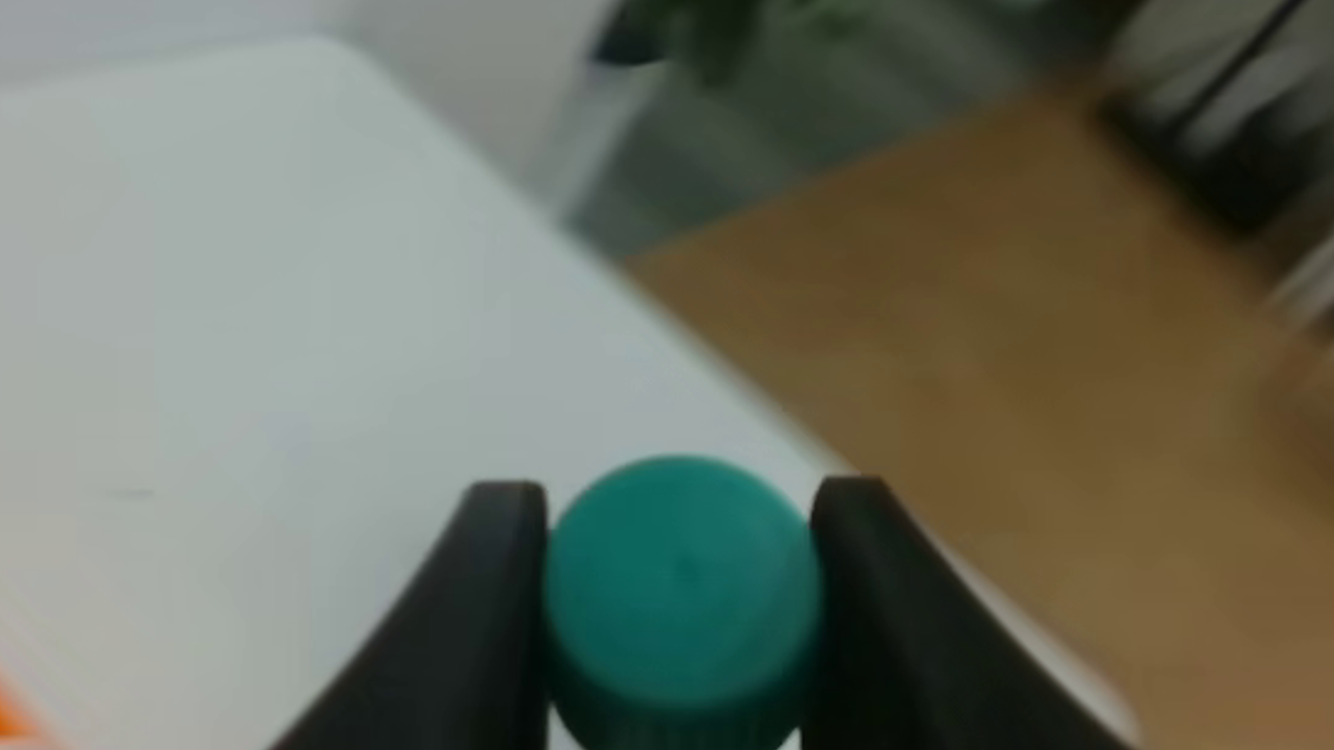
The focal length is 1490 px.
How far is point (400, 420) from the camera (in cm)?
65.7
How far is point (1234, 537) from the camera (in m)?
2.289
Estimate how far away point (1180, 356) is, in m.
2.705
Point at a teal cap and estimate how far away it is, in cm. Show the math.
Location: (682, 572)
Opposite edges: (548, 622), (820, 622)
Size in pixels = 820 - 548 = 272 px
Actual size ≈ 1.8 cm
Depth = focal length · actual size / size in pixels = 1490 · 1.8 / 272 = 9.9 cm
